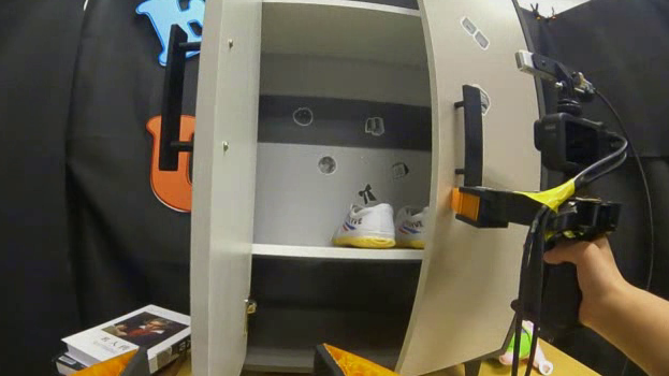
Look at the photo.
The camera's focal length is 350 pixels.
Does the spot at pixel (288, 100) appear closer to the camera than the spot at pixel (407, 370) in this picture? No
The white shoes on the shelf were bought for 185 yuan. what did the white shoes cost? The white shoes cost 185 yuan.
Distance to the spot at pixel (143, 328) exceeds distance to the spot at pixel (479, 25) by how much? Approx. 9.1 cm
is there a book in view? yes, at the lower left
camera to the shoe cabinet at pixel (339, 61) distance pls Approx. 73.8 cm
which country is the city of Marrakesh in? Marrakesh is in Morocco.
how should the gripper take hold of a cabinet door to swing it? by its black handle
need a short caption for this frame A hand-held gripper at the door of an open cabinet with white shoes inside.
